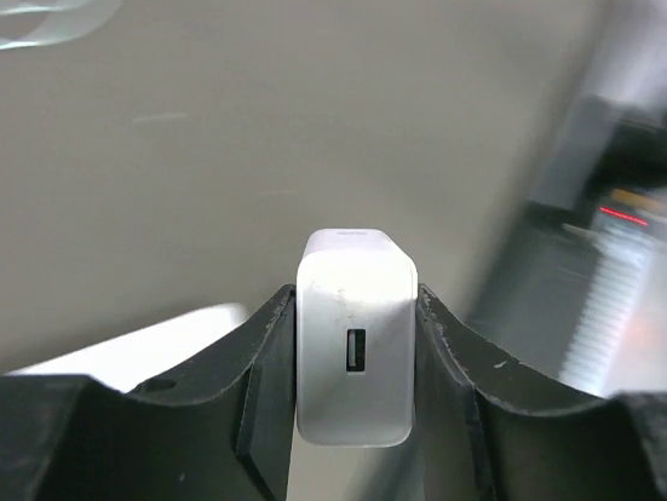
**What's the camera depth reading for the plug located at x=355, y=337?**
The camera is 4.9 inches from the plug located at x=355, y=337.

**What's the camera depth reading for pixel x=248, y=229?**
The camera is 15.1 inches from pixel x=248, y=229.

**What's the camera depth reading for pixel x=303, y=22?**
The camera is 16.7 inches from pixel x=303, y=22.

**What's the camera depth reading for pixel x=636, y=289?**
The camera is 20.1 inches from pixel x=636, y=289.

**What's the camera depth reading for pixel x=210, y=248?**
The camera is 14.6 inches from pixel x=210, y=248.

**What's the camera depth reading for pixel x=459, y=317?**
The camera is 17.3 inches from pixel x=459, y=317.

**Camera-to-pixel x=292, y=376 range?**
Around 4.8 inches.

